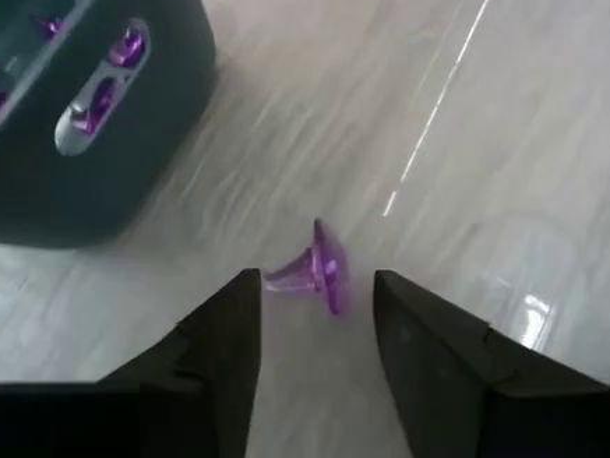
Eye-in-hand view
Input: My fingers need to get to the small purple trinket seen at column 314, row 270. Left or right, up or down, forward or back, by how much each (cm)?
Output: left by 0.1, up by 0.1, forward by 0.8
